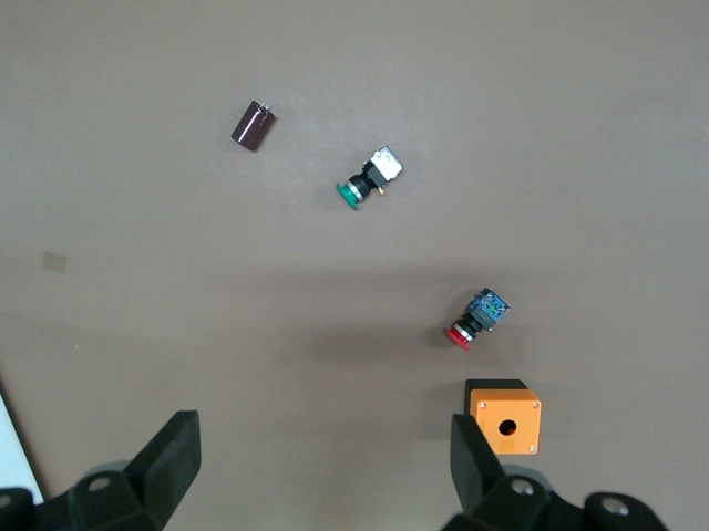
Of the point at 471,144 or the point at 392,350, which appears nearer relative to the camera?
the point at 471,144

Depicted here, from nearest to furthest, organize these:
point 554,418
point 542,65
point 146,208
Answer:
point 542,65
point 146,208
point 554,418

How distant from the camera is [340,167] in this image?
0.530 metres

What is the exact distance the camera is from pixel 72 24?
1.660 feet

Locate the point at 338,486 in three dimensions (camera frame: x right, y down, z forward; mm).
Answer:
(-27, 311, 605)

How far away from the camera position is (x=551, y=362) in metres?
0.570

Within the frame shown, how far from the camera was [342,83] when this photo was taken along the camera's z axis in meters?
0.513

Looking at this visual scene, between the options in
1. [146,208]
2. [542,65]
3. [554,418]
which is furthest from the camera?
[554,418]

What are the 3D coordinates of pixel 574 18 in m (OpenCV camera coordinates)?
(0.254, -0.292, 0.498)

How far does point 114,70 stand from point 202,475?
1.798 ft

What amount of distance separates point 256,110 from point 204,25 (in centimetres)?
12.2

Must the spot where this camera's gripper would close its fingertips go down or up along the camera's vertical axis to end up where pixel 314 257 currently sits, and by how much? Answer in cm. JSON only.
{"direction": "up", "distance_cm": 7.3}

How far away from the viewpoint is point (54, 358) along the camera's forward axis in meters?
0.579

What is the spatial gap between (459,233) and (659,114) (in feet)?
0.916

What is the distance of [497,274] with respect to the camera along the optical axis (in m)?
0.551

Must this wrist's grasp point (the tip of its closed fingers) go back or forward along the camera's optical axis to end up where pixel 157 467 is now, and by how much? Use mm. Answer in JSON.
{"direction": "back", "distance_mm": 46}

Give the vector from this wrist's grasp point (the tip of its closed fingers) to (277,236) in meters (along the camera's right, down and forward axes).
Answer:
(-0.091, -0.099, 0.382)

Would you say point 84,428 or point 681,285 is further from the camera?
point 84,428

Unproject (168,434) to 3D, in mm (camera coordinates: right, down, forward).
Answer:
(-58, 52, 132)

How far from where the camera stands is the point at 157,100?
519mm

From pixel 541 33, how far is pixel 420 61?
0.145m

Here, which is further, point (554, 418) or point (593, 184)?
point (554, 418)

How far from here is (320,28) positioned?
503mm

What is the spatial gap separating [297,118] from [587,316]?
0.450m

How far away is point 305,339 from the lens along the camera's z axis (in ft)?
1.867

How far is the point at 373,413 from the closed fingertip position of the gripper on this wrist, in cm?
44.6

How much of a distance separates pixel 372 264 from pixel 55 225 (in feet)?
1.350
